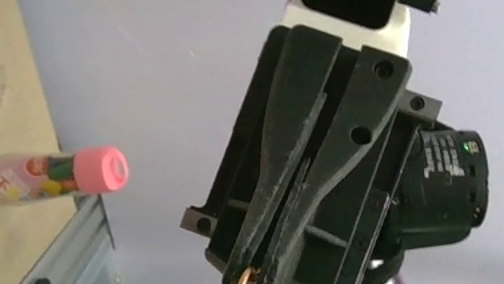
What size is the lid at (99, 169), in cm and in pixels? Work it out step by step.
Real size ≈ 4.7 cm
Edges: (73, 173), (126, 167)
Size in the image = √((126 − 73)² + (173 − 167)²) = 53 px
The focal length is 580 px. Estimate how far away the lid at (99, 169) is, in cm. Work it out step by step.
Distance from the camera = focal length × real size / size in the image = 580 × 4.7 / 53 = 51.4 cm
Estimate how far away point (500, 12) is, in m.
0.635
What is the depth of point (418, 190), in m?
0.301
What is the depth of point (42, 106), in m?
0.662
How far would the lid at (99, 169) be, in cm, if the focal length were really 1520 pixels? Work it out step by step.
Distance from the camera = focal length × real size / size in the image = 1520 × 4.7 / 53 = 134.8 cm
